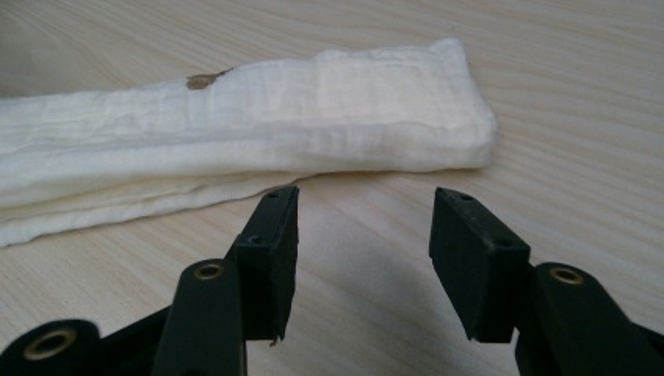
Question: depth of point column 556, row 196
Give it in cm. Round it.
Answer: 14 centimetres

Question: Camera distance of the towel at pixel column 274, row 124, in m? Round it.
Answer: 0.16 metres

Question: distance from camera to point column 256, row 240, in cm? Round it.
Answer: 7 centimetres

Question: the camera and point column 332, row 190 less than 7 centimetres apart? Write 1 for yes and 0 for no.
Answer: 0

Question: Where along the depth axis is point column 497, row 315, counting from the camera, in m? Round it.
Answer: 0.07 metres

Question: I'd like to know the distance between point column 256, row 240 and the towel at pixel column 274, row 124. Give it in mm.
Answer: 99 millimetres

